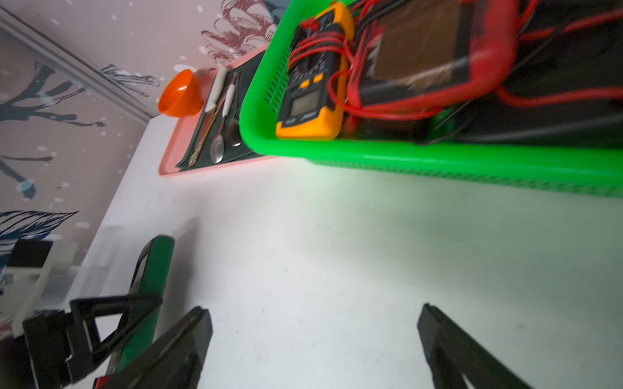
Operator: Which should be considered farther from the gripper's fingertips, the multimeter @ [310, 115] or the red-cased meter?
Robot: the multimeter
Operator: vertically in the picture, does the red-cased meter go down or up to reach the green basket @ [561, 169]?
Robot: down
Operator: To reach the green basket @ [561, 169], which way would the red-cased meter need to slide across the image, right or left?
Robot: right
Operator: If the gripper picked up the multimeter, would it bring it closer to the camera or farther from the camera to place it at the green basket @ [561, 169]?
Robot: closer
